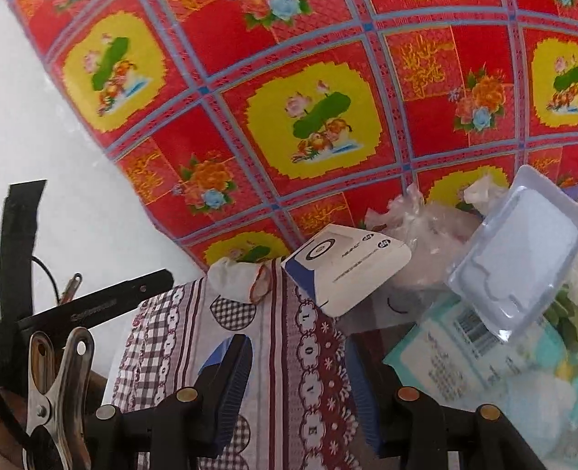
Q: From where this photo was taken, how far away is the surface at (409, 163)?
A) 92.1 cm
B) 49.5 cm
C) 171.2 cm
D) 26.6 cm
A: D
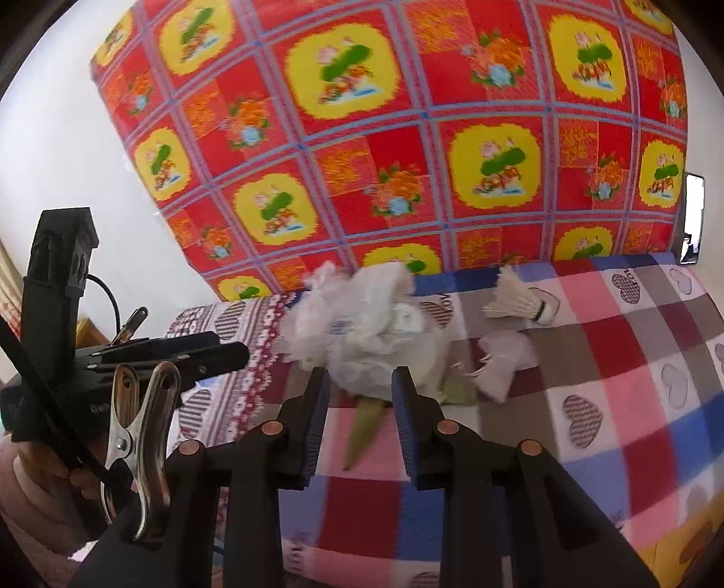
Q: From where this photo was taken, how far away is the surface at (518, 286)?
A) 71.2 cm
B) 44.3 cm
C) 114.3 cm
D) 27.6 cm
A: D
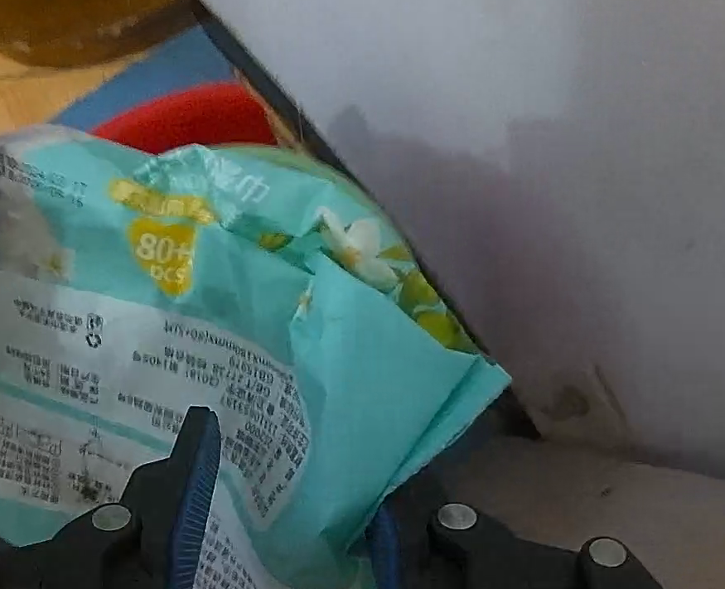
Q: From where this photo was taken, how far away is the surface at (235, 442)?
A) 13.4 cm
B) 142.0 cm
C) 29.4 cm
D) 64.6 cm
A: A
